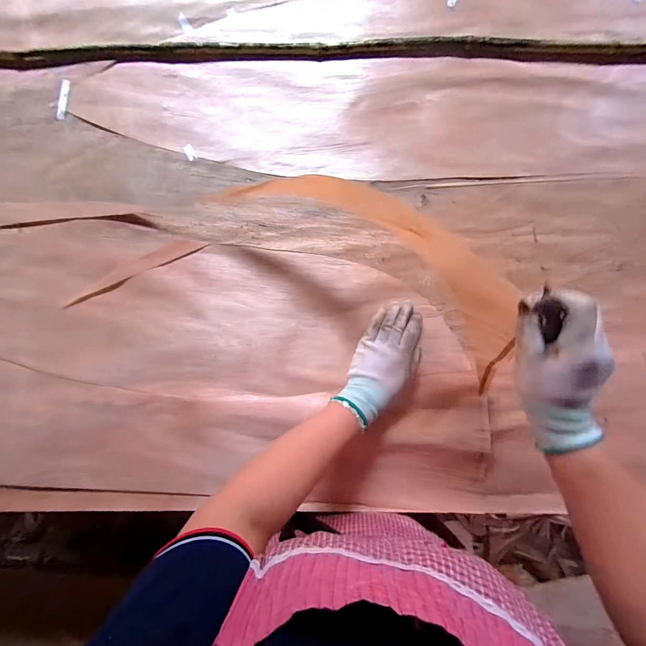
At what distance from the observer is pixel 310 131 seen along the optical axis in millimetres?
528

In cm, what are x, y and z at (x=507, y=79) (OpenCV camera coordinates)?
(30.9, -40.8, 51.3)

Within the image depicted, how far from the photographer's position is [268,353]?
1.580 ft

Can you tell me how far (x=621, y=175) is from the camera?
1.677ft

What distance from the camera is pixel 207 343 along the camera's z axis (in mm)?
487

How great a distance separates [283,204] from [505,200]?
364 mm

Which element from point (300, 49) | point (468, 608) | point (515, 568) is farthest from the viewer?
point (515, 568)

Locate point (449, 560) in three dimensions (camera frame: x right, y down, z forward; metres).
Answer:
(0.105, 0.197, 0.253)

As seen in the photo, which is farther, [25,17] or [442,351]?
[25,17]

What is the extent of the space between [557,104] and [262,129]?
1.645ft

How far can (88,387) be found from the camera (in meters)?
0.491

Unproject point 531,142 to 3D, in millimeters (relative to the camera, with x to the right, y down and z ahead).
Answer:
(342, -296, 502)

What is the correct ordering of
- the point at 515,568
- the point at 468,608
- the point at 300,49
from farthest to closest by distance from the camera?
the point at 515,568, the point at 300,49, the point at 468,608

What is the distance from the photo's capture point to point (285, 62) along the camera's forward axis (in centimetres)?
53.6

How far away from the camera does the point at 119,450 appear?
52.9 centimetres

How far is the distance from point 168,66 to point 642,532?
2.942 feet

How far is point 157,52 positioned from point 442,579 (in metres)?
0.853

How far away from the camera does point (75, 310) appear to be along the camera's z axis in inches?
19.88

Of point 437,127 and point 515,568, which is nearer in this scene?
point 437,127

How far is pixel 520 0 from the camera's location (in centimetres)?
55.5

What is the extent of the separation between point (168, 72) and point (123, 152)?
16.9cm

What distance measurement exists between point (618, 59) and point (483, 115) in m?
0.281

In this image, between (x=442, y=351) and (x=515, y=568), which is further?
(x=515, y=568)
